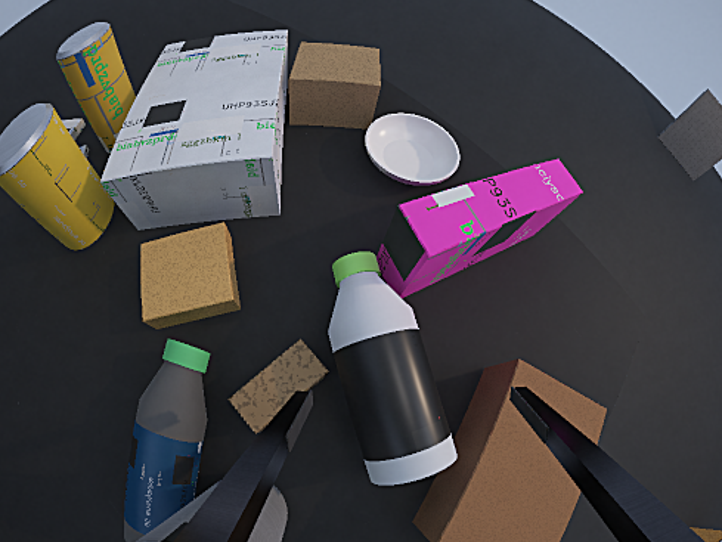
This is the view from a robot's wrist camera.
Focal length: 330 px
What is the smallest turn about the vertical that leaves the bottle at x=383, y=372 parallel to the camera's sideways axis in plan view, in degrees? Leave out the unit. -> 75
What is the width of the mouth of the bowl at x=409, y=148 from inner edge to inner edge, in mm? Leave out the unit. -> 84
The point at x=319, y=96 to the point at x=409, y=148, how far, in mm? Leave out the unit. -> 99
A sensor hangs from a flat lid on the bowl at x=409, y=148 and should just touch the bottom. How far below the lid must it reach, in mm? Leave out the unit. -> 19
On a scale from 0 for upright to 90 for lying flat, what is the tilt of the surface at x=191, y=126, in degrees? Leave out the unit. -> 90
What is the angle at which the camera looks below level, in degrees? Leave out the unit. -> 66
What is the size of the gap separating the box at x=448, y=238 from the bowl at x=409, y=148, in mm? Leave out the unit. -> 39
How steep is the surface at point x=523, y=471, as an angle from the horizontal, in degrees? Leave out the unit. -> 0
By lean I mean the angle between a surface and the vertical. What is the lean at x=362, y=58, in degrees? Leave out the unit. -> 90
